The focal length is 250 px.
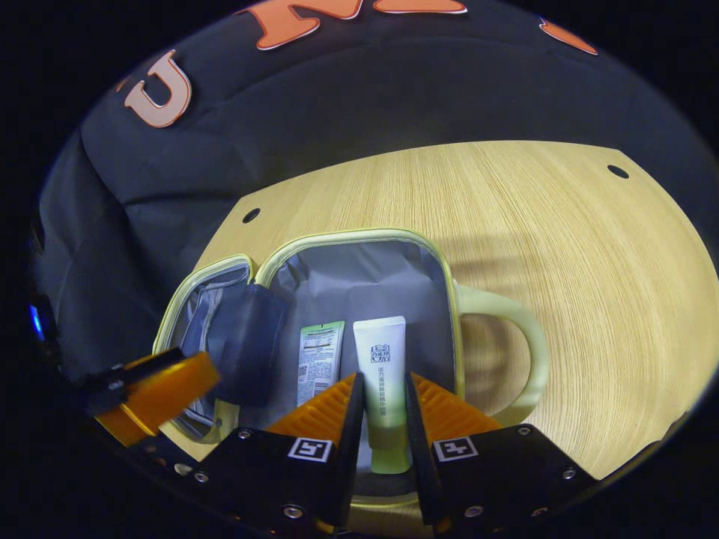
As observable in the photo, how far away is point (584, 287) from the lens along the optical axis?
0.603 ft

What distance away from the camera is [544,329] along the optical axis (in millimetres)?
183

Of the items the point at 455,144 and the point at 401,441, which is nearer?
the point at 401,441

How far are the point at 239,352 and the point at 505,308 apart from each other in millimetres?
260

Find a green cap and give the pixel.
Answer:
(391,460)

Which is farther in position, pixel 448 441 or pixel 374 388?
pixel 374 388

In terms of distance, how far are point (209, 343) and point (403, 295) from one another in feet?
0.842

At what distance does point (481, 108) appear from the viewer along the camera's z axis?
0.307m

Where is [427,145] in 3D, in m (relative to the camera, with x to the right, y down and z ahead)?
(0.137, -0.300, 0.431)

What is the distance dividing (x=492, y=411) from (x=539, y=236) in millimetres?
246

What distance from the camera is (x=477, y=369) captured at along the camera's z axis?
191mm

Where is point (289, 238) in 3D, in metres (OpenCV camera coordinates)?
(-0.127, -0.064, 0.420)

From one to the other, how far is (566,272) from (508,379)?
15.8 centimetres

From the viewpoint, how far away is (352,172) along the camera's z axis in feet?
1.618

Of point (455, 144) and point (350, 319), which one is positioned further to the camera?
point (455, 144)

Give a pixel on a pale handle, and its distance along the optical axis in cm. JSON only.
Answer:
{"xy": [519, 351], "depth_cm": 18.3}

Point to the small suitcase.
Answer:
(445, 280)

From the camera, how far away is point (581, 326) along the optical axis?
16.3 cm

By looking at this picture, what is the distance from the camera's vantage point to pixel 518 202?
0.951 ft

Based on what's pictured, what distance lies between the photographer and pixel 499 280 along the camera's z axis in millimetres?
237
